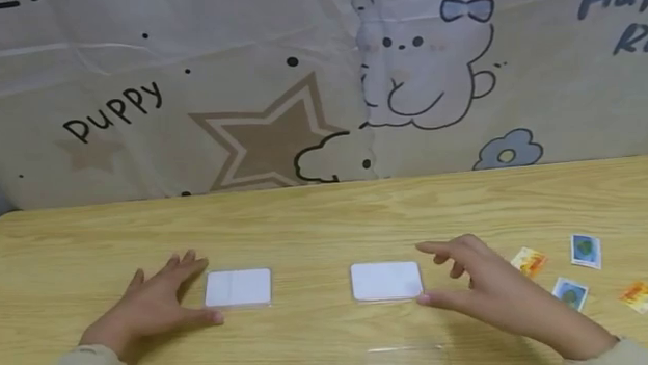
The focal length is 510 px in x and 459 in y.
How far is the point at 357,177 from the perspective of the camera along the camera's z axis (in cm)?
73.1

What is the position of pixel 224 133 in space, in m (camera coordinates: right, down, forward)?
(-0.128, -0.070, 0.648)

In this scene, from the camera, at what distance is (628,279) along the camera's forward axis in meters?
0.592

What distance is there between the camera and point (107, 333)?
479 mm

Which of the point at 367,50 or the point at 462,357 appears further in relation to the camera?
the point at 367,50

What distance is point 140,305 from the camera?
51.9 cm

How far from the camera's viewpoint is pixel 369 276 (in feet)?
1.957

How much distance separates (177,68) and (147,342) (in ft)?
1.128

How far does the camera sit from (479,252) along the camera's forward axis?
0.493 metres

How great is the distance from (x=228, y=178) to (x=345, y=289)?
24.2cm

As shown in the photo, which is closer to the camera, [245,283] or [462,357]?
[462,357]

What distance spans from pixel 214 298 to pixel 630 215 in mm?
512

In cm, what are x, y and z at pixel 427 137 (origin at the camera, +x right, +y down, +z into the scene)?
(13.3, -6.5, 68.4)

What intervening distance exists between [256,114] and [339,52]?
0.432 feet

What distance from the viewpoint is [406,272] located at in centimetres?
59.9

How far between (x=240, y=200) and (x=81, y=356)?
1.077 feet

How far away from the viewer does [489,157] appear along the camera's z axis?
0.718m

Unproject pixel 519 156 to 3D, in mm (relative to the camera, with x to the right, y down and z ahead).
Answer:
(263, -38, 726)

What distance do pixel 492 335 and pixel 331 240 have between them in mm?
217

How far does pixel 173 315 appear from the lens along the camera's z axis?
0.529m
